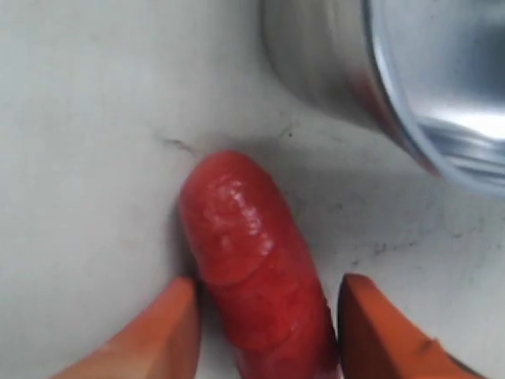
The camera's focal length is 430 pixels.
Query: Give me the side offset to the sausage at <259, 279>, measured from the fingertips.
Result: Something like 0.3 centimeters left.
